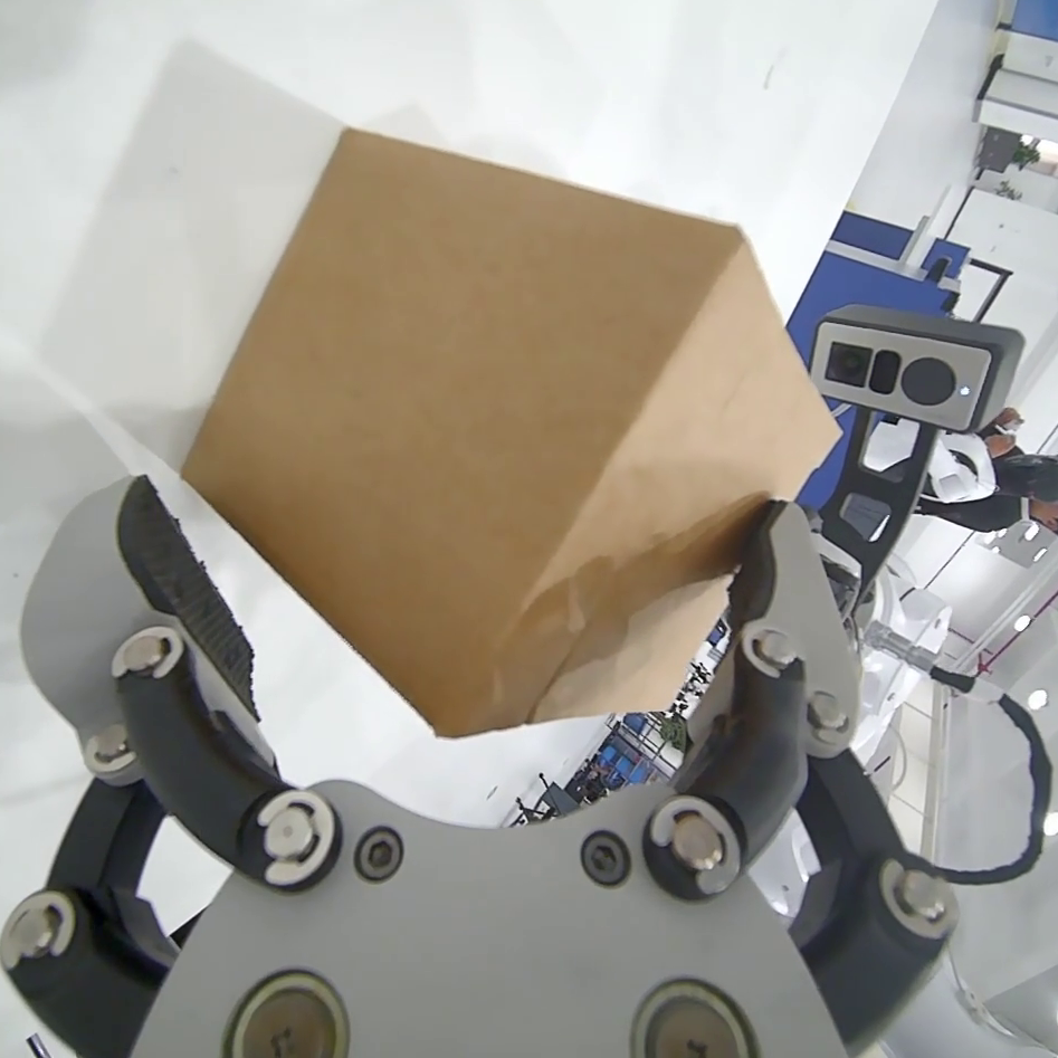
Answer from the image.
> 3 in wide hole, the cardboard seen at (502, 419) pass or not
No.
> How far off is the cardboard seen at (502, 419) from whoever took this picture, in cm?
Around 8.0 cm.
